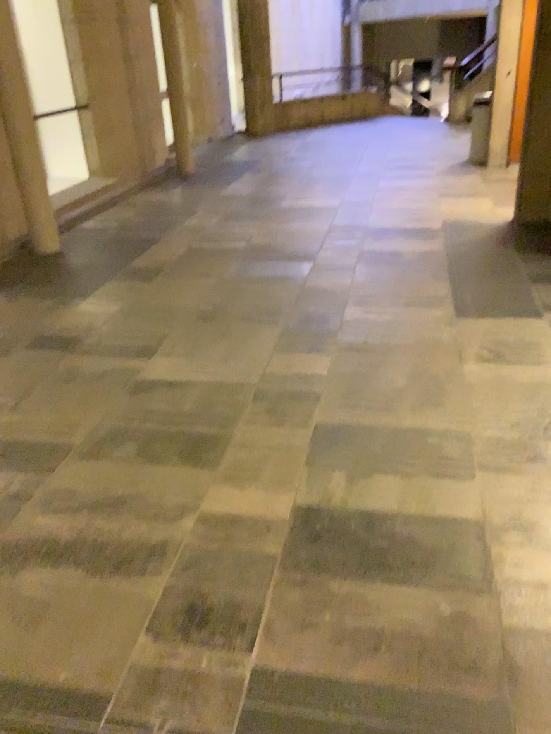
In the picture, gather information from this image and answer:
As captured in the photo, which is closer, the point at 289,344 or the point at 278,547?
the point at 278,547

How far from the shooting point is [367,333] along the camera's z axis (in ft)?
10.7

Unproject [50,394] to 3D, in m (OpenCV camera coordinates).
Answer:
(-1.02, 0.12, 2.82)

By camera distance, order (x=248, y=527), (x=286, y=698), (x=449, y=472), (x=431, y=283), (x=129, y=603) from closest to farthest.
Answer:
(x=286, y=698)
(x=129, y=603)
(x=248, y=527)
(x=449, y=472)
(x=431, y=283)

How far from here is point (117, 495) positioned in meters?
2.15

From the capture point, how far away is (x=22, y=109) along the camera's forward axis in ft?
15.0

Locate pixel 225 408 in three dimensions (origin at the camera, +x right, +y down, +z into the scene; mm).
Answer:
(-213, 177, 2641)

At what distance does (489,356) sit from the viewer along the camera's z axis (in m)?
2.96

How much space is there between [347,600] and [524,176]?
3960 mm

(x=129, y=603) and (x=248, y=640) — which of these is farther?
(x=129, y=603)

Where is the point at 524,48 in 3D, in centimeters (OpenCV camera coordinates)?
(181, -232, 448)

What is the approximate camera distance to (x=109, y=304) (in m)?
3.84

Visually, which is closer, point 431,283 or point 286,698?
point 286,698

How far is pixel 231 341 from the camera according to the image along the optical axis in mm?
3240

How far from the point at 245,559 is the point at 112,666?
18.6 inches

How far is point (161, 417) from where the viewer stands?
8.54ft

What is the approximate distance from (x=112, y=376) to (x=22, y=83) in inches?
115

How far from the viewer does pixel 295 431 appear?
245 centimetres

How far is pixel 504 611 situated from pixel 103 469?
1.43m

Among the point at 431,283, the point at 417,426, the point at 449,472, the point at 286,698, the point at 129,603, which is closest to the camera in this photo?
the point at 286,698

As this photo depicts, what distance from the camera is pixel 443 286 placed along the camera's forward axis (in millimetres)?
3839

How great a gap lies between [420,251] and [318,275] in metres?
0.86

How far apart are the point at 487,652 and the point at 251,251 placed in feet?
11.8
